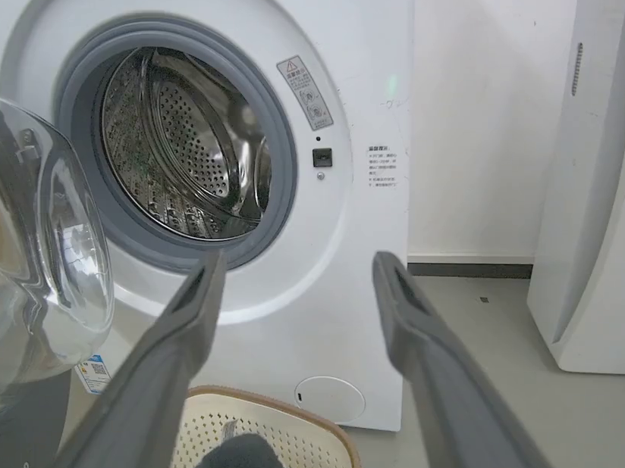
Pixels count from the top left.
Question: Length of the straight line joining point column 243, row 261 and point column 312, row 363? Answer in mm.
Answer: 191

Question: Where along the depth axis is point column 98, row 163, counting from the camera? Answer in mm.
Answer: 553

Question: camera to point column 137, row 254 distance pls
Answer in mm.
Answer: 557

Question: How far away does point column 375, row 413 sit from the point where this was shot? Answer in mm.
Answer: 595

